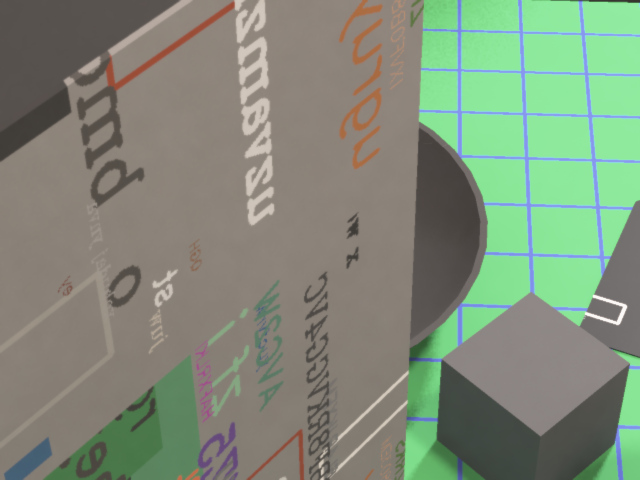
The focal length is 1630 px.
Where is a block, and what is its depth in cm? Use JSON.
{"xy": [530, 396], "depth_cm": 57.1}
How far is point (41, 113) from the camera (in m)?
0.268
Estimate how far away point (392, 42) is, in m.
0.348
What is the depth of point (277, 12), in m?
0.308
